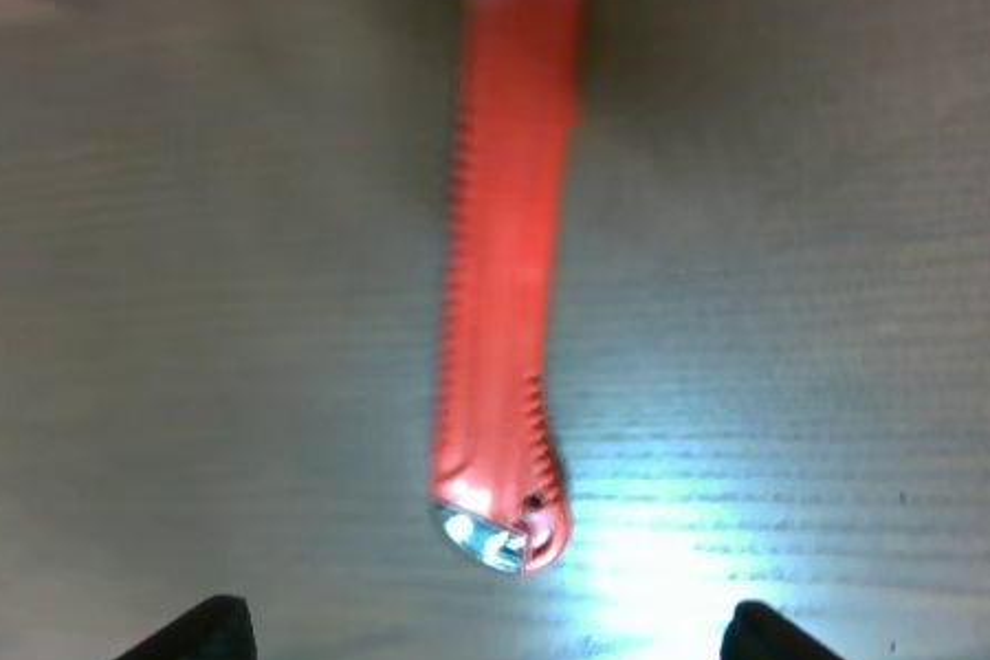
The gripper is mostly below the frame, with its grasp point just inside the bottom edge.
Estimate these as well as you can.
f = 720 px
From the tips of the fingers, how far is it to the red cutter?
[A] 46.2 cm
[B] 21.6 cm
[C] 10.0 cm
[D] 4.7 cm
[C]
